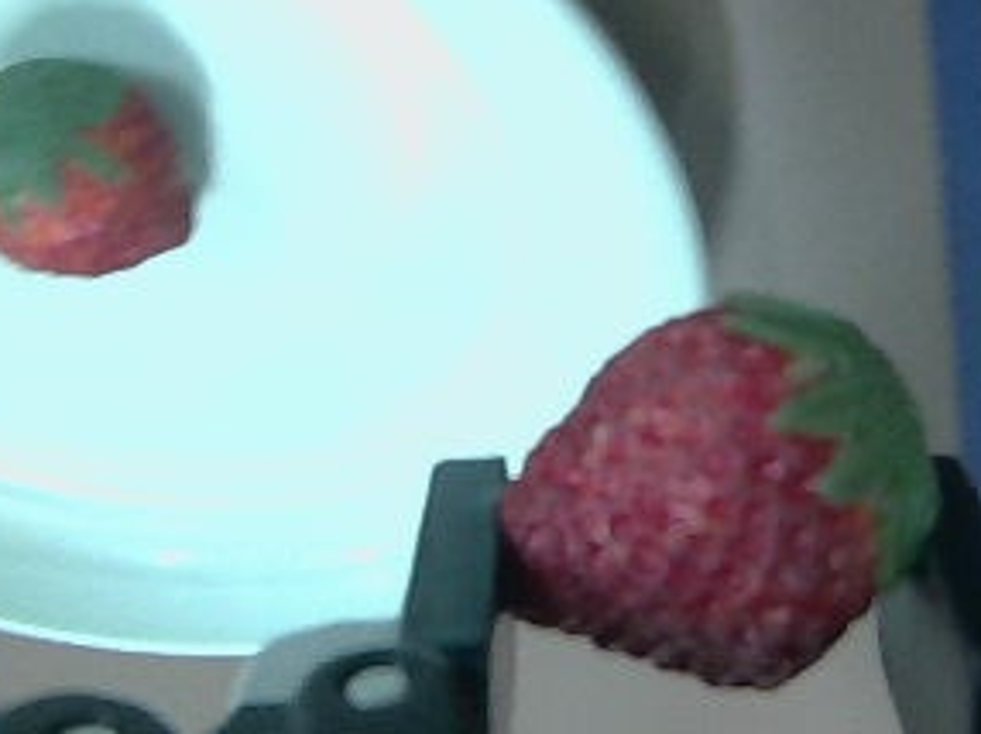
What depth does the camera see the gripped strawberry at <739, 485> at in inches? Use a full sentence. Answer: The camera's distance to the gripped strawberry at <739, 485> comes out to 5.0 in.
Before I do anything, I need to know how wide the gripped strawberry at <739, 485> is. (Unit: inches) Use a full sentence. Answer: The gripped strawberry at <739, 485> has a width of 1.3 in.
